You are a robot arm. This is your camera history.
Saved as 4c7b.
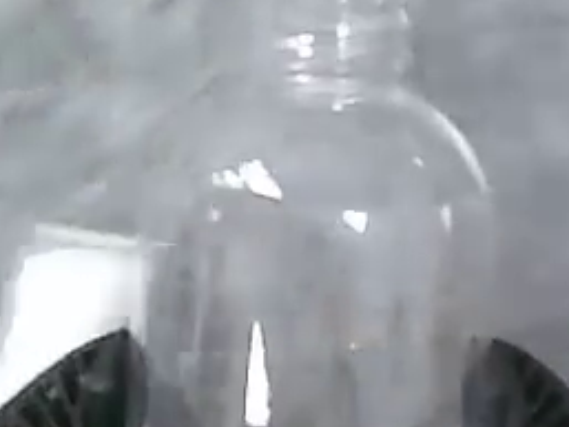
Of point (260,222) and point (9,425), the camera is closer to point (9,425).
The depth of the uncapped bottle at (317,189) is 5.2 inches.
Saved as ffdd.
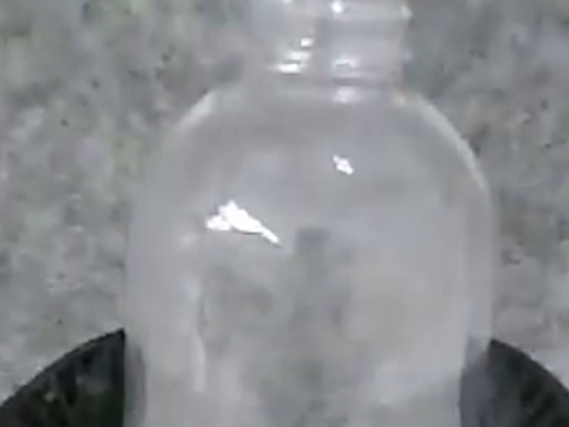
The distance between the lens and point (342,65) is 5.4 inches.
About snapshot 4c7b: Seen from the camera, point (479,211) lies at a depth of 5.2 inches.
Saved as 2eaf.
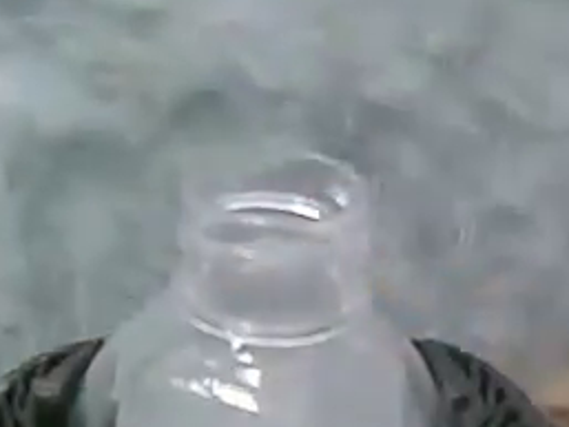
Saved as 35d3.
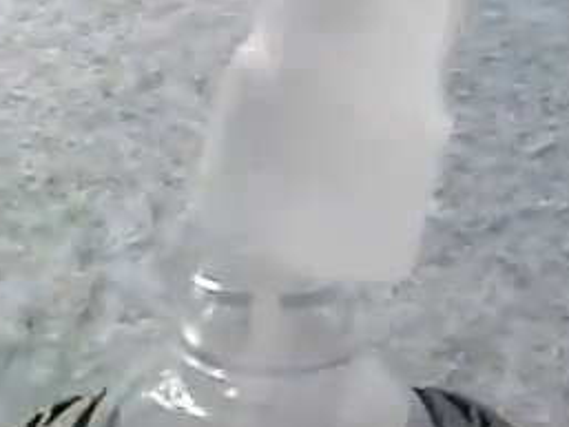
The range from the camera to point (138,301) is 10.4 inches.
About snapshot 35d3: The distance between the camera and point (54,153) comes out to 11.7 inches.
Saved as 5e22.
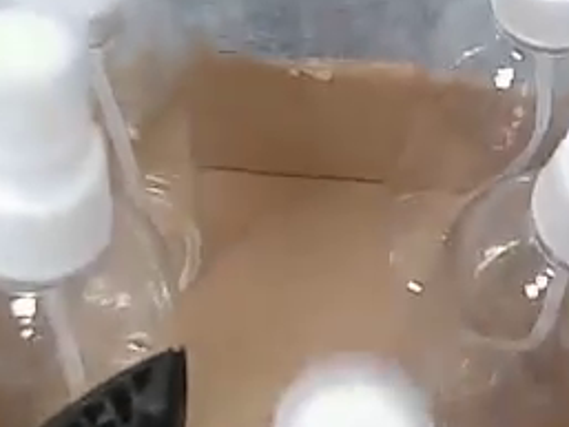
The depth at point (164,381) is 4.7 inches.
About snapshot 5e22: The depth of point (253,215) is 11.1 inches.
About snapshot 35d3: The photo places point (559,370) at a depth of 9.7 inches.
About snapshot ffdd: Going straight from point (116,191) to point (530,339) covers 2.8 inches.
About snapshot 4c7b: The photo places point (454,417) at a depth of 5.3 inches.
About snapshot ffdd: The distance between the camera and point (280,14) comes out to 5.4 inches.
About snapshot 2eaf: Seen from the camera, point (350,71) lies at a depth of 9.1 inches.
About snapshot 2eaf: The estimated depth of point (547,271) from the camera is 9.0 inches.
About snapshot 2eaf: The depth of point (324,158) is 8.9 inches.
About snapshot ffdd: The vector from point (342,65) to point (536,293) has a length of 2.1 inches.
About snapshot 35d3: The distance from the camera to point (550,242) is 10.7 inches.
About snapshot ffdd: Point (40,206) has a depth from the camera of 5.9 inches.
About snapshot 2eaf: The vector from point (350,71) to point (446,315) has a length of 2.4 inches.
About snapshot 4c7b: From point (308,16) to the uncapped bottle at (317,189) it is 0.9 inches.
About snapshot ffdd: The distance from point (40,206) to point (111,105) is 0.7 inches.
